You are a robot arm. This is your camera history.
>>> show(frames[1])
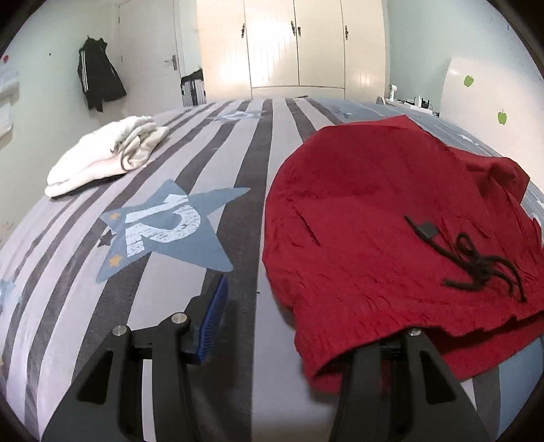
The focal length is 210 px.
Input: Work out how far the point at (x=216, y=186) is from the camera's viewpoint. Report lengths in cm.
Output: 26.0 cm
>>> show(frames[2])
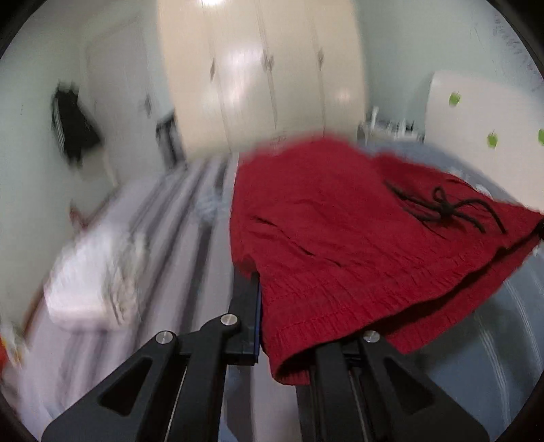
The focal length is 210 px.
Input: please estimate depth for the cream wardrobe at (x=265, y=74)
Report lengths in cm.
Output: 127.6 cm
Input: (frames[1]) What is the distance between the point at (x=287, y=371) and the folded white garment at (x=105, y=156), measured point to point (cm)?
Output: 45.4 cm
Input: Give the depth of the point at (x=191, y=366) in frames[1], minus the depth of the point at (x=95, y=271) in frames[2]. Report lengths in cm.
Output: -23.6 cm
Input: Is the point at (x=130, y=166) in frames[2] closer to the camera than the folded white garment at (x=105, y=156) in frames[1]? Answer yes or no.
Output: No
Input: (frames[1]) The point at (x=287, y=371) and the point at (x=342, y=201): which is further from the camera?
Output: The point at (x=342, y=201)
